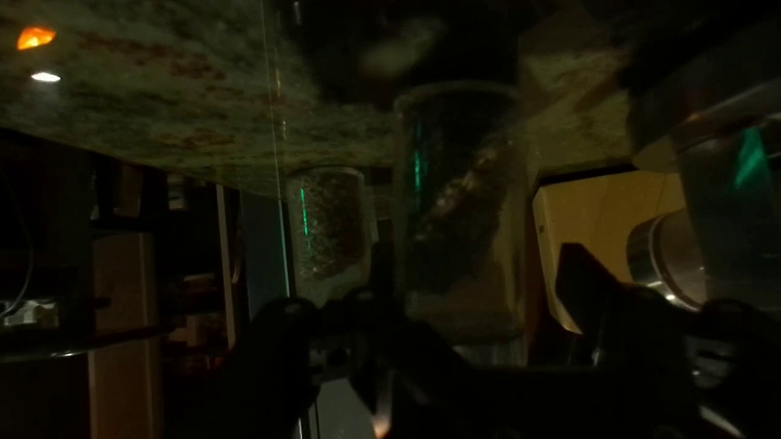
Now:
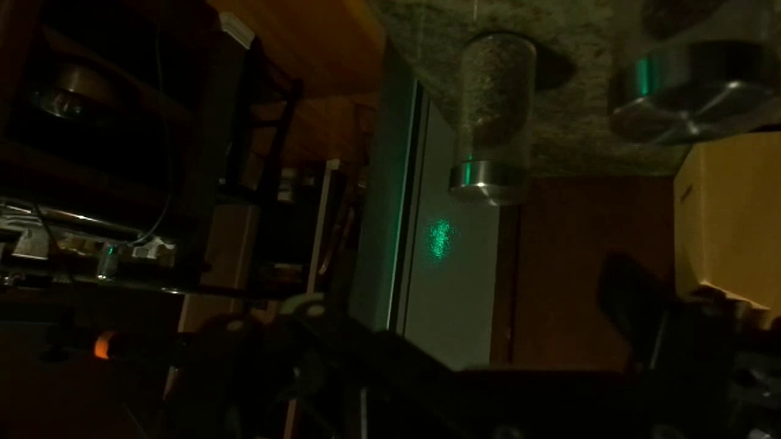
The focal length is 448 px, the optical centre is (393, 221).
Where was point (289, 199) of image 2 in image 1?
[183, 207]
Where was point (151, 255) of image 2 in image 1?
[28, 319]
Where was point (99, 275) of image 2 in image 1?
out of view
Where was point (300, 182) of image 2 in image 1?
[191, 185]
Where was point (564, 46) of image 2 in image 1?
[388, 164]
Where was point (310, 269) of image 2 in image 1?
[224, 278]
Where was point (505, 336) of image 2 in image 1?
hidden
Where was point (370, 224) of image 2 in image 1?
[257, 281]
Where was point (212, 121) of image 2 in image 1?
[63, 153]
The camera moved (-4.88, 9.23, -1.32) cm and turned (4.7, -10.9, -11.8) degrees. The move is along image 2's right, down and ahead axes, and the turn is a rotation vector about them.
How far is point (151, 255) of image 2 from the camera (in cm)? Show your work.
Same point in image 1: (28, 319)
Lens distortion: small
Without the rotation = (28, 319) rotated by (-4.7, 10.9, 11.8) degrees = (134, 283)
Disparity in y = 283 - 255 = 28 px
Pixels from centre = 283 - 221 = 62 px
Depth = (focal length · move down - pixels from centre · move ahead) / disparity = (448 · 9.23 - 62 · (-1.32)) / 28 = (4135.04 - (-81.84)) / 28 = 4216.88 / 28 = 150.6 cm
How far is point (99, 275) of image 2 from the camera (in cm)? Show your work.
Same point in image 1: out of view, so can't triangulate
Depth ≈ 140.2 cm
